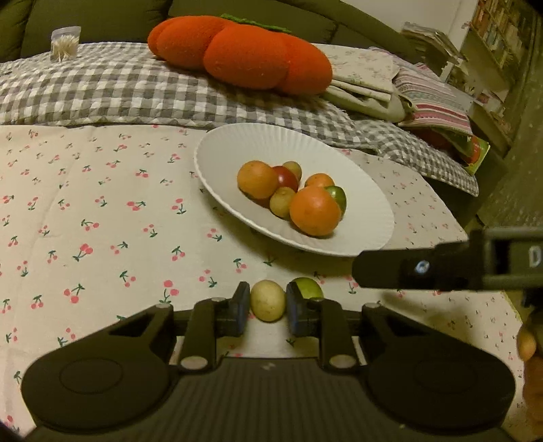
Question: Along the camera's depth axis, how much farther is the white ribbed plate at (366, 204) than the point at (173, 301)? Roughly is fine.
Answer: 0.11 m

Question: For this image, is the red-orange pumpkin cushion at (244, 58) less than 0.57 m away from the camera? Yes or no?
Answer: yes

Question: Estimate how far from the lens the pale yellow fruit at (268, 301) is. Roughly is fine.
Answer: 0.16 m

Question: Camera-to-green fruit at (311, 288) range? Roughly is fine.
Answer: 0.16 m

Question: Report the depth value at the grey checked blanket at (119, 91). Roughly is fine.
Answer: 0.27 m

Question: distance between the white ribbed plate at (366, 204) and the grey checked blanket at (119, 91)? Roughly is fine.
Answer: 0.35 m

